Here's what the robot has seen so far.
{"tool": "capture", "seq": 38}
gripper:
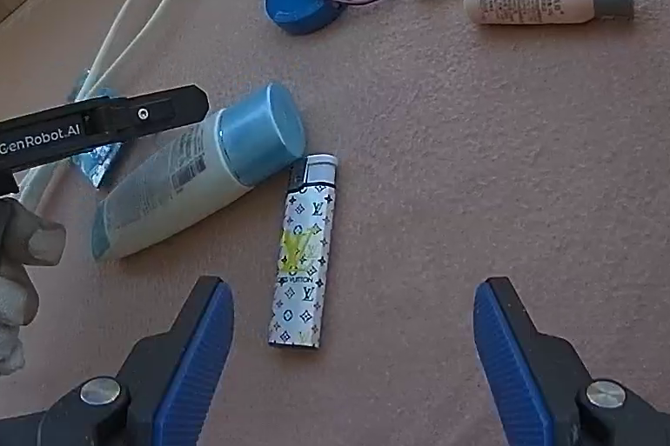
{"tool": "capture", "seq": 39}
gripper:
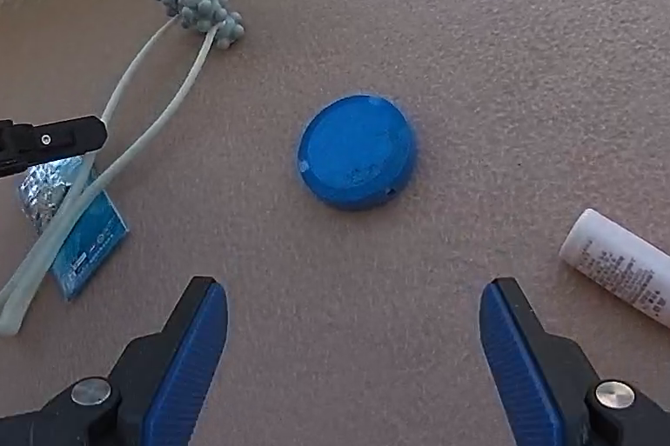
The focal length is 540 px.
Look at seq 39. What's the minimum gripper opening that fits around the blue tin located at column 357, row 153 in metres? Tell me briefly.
Around 0.050 metres, I'd say.
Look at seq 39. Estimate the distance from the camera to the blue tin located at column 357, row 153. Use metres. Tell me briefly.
Looks like 0.220 metres.
